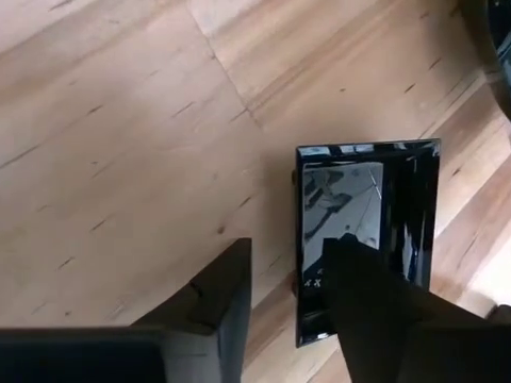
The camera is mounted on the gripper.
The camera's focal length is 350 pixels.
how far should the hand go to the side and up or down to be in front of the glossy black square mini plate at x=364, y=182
Right: 24 mm, up: 19 mm.

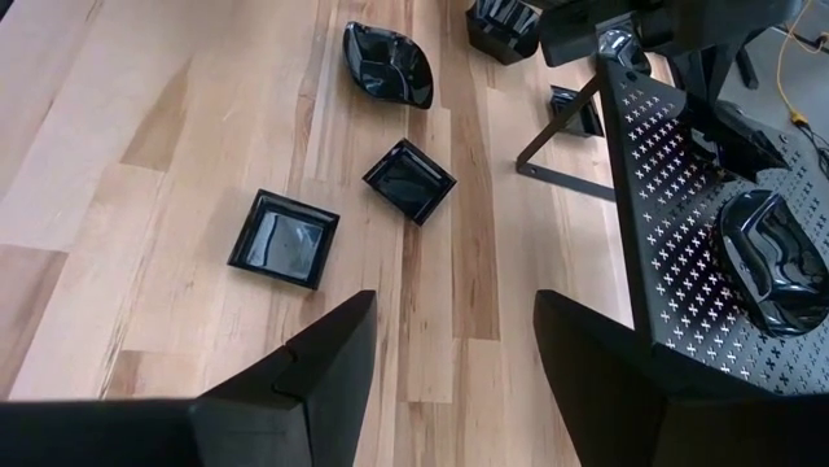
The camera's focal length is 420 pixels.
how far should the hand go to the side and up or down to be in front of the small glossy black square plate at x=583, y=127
Right: 172 mm, up: 1 mm.

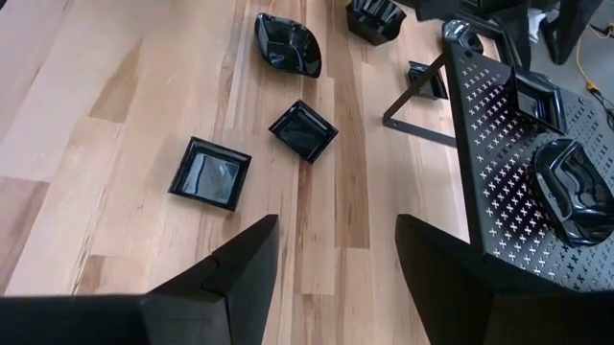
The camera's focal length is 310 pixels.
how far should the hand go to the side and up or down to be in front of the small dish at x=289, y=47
Left: 41 mm, up: 67 mm.

